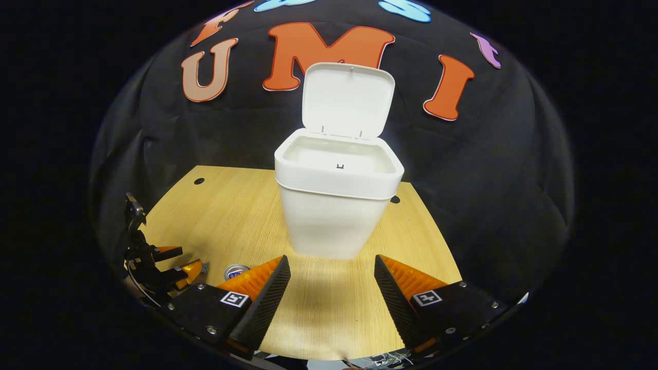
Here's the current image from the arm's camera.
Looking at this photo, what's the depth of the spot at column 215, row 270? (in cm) Approximately 27.4 cm.
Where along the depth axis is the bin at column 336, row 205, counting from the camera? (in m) Approximately 0.245 m.
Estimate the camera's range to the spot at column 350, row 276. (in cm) Approximately 32.7 cm.
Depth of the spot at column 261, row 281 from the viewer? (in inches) Approximately 3.7 in.
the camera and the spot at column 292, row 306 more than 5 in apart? Yes.
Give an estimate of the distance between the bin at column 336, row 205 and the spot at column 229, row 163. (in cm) Approximately 60.2 cm.
